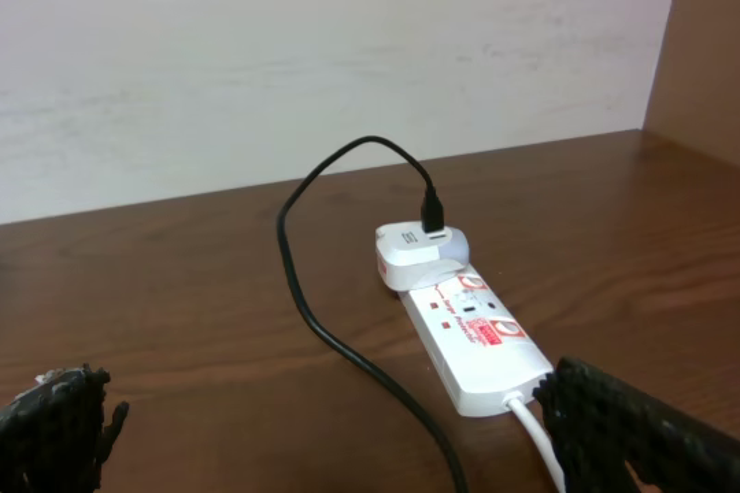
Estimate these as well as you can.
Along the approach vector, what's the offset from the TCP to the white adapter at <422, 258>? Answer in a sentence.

The fingertips would draw even with the white adapter at <422, 258> after a forward move of 232 mm.

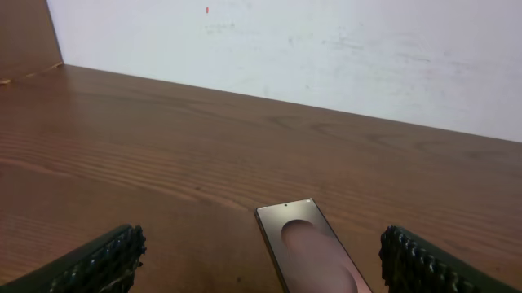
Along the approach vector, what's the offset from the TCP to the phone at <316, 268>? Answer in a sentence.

The fingertips would draw even with the phone at <316, 268> after a forward move of 107 mm.

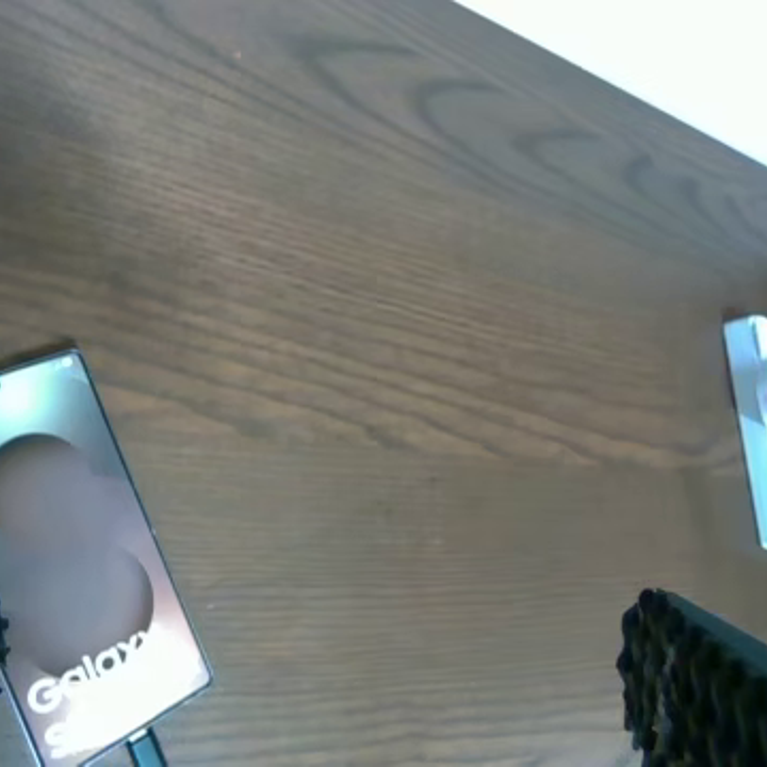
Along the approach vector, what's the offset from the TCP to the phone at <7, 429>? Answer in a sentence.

The fingertips would draw even with the phone at <7, 429> after a forward move of 179 mm.

